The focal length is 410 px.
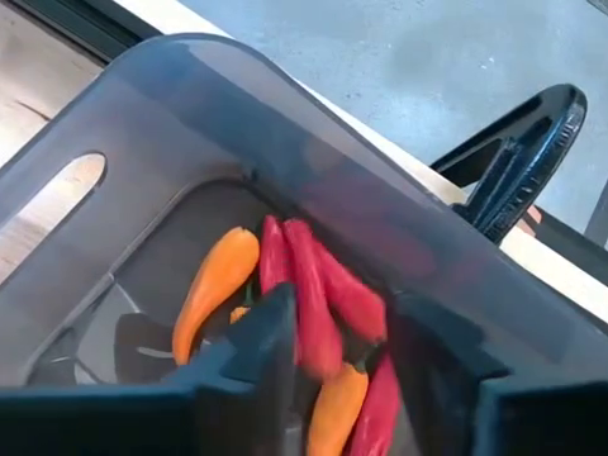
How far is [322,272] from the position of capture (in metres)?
0.154

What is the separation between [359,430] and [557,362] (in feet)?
0.285

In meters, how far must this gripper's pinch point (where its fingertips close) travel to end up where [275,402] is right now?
0.043

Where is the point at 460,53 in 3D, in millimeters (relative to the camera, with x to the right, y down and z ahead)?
(469, -522, 1220)

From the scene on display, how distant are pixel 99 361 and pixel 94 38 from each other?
0.411ft

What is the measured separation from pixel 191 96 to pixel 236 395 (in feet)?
0.473

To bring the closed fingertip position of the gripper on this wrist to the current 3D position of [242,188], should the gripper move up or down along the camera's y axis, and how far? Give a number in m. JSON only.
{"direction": "up", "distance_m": 0.036}

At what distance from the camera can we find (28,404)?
35mm

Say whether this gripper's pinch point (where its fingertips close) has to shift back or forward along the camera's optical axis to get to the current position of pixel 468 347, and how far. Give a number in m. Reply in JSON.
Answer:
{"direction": "back", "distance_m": 0.040}

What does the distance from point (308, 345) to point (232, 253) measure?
1.72 inches

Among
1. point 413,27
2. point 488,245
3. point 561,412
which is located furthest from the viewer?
point 413,27

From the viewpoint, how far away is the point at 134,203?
0.166m

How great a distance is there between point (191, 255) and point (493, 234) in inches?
4.50

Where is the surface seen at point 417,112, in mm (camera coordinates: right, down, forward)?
(324, -331, 1167)

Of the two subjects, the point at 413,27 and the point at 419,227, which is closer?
the point at 419,227

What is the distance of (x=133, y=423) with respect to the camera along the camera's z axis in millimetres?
35

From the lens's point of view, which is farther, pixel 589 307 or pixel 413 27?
pixel 413 27

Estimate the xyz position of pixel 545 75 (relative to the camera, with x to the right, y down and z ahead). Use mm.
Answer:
(746, -472, 1251)

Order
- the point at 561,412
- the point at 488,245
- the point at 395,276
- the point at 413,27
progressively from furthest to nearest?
1. the point at 413,27
2. the point at 395,276
3. the point at 488,245
4. the point at 561,412

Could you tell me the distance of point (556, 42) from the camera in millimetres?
1279

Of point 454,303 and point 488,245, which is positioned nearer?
point 488,245

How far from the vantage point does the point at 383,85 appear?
3.830ft

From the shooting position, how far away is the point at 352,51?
3.850 ft

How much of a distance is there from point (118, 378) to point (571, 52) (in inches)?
62.11

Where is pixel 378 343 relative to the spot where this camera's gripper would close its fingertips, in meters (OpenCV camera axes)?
(0.017, 0.026, 0.049)

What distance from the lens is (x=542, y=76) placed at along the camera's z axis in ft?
4.095

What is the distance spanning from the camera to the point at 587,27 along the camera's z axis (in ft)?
4.290
